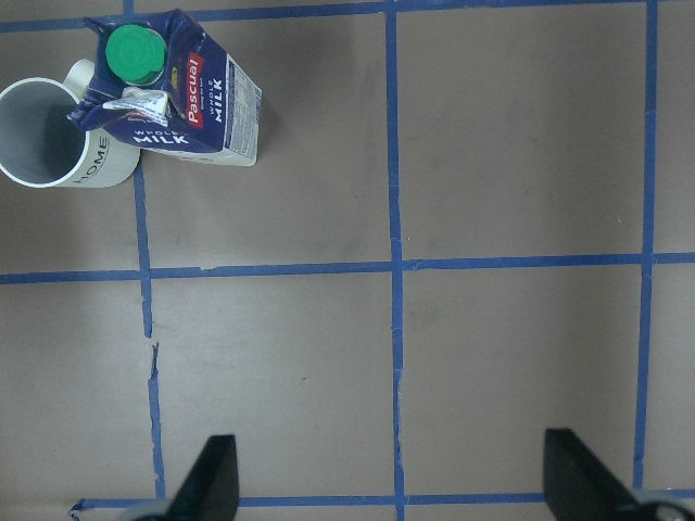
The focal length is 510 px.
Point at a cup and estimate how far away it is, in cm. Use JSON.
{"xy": [47, 152], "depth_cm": 45.1}
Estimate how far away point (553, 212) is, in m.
0.475
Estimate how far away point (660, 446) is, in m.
0.496
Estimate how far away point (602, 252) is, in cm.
47.7
